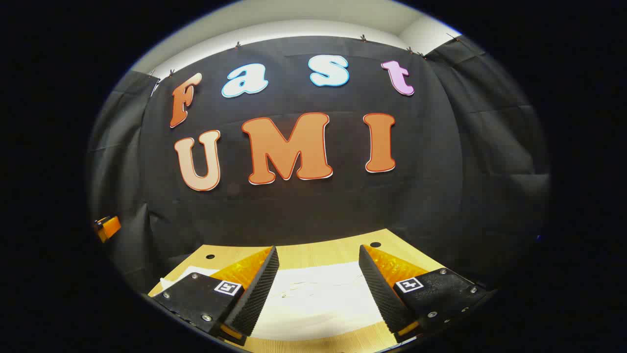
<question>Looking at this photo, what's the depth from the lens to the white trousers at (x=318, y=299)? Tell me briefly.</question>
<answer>Depth: 0.349 m.</answer>
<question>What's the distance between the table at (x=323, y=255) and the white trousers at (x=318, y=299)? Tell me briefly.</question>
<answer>Roughly 0.294 m.</answer>
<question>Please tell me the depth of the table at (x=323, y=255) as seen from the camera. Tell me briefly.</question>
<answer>0.640 m, roughly.</answer>
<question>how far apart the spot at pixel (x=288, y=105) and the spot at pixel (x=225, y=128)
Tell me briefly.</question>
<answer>Close to 0.291 m.</answer>
